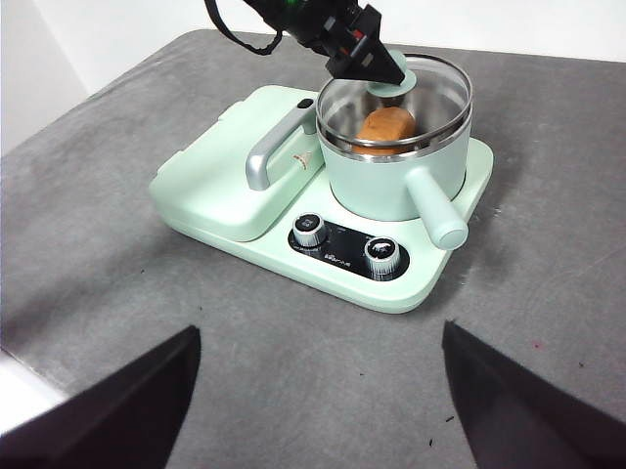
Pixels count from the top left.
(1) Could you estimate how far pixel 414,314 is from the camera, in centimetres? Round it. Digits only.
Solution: 45
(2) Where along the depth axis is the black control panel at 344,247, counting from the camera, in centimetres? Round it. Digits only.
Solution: 45
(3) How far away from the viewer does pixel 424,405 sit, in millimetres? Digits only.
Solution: 385
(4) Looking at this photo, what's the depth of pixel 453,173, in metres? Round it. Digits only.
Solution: 0.44
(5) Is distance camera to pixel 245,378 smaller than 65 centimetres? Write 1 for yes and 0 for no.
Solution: 1
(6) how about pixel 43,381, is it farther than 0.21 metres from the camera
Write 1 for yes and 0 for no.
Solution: 1
